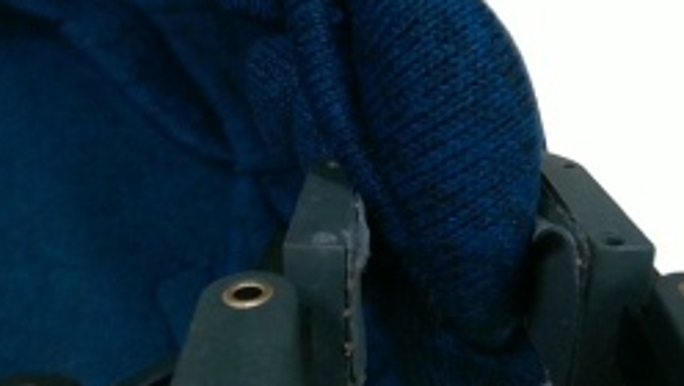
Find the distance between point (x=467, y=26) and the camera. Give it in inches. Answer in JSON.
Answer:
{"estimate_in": 3.2}
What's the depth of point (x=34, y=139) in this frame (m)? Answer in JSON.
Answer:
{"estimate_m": 0.204}
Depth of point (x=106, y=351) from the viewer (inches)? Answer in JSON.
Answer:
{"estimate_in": 7.1}
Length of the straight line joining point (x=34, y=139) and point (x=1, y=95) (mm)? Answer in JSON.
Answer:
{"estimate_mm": 22}
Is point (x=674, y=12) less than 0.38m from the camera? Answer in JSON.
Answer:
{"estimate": true}
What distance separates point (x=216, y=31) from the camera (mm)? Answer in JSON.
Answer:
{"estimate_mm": 216}
